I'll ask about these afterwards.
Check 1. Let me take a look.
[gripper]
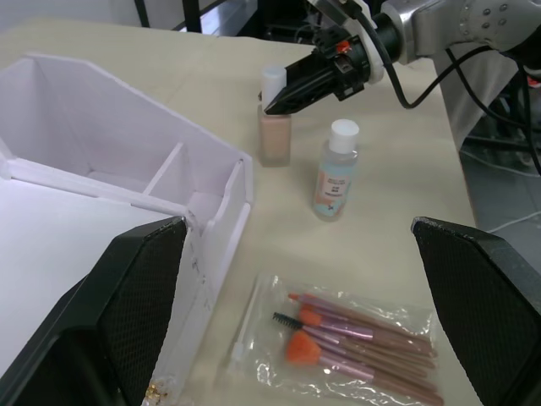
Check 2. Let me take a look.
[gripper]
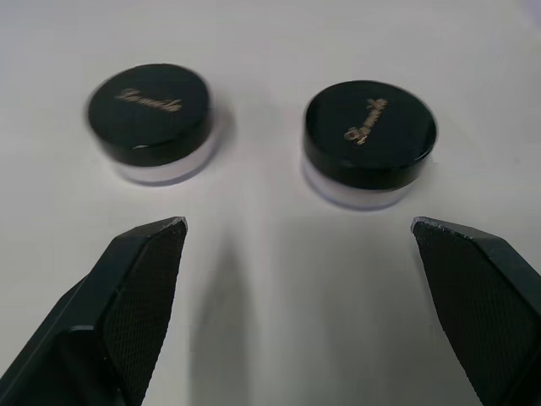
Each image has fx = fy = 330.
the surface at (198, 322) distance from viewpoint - 119 millimeters.
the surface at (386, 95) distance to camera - 140 millimeters.
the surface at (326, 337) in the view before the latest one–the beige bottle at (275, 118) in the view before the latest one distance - 213 millimeters.
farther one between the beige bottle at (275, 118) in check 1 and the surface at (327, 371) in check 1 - The beige bottle at (275, 118) in check 1.
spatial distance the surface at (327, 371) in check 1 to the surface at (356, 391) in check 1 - 23 millimeters.
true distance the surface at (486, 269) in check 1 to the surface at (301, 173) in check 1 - 323 millimeters.
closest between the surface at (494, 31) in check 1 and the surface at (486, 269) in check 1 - The surface at (486, 269) in check 1.
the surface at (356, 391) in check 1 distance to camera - 233 millimeters.
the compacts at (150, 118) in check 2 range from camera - 142 millimeters.
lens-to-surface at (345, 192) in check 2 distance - 135 millimeters.
